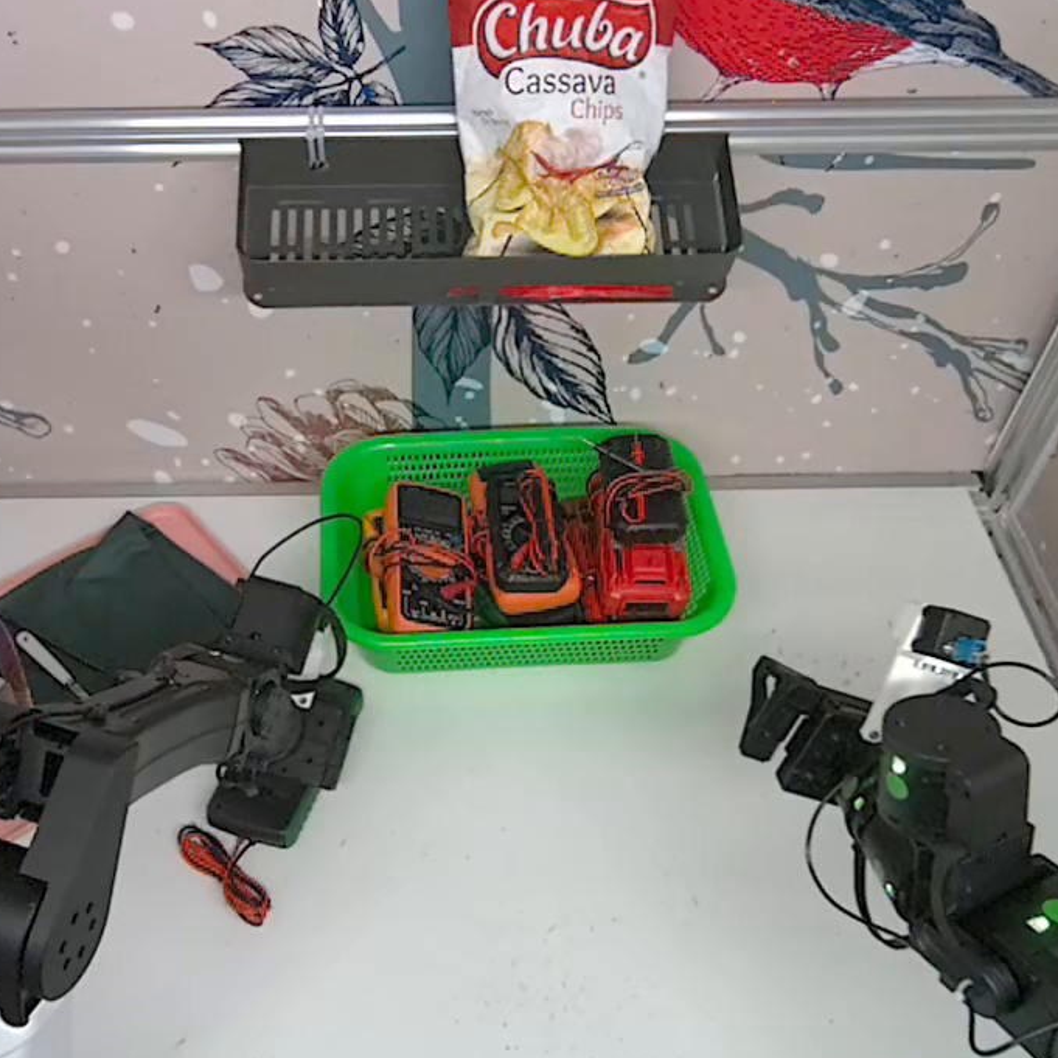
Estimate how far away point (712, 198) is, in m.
0.946
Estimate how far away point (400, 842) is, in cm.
96.7
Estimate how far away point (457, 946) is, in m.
0.907
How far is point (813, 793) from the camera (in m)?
0.718
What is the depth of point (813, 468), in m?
1.269
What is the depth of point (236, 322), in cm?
113.4
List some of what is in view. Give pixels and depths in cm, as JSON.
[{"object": "large orange multimeter", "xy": [552, 595], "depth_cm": 104.3}, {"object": "red multimeter with leads", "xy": [637, 530], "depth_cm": 102.1}, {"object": "black rectangular case", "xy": [527, 555], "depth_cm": 100.5}, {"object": "small black multimeter with leads", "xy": [643, 497], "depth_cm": 102.6}, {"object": "green plastic basket", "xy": [358, 466], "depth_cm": 114.4}, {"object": "dark green cloth", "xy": [128, 597], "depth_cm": 113.0}]
